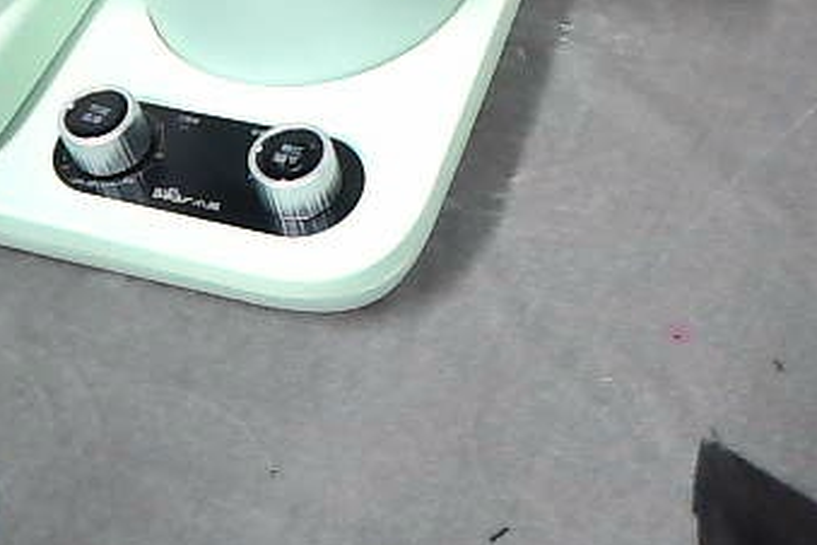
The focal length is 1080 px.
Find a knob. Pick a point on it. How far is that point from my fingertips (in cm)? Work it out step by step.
Where the fingertips would meet: pixel (350, 486), depth ≈ 12.3 cm
Knob: pixel (107, 131), depth ≈ 42.8 cm
Forward = object depth - fingertip depth = 42.8 - 12.3 = 30.5 cm
Right of the fingertips ≈ -9.4 cm
Down from the fingertips ≈ -6.7 cm
Straight-line distance = √(forward² + right² + down²) = √(30.5² + (-9.4)² + (-6.7)²) = 32.6 cm
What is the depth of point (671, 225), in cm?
45.1
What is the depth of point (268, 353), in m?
0.444
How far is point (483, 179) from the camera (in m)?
0.479
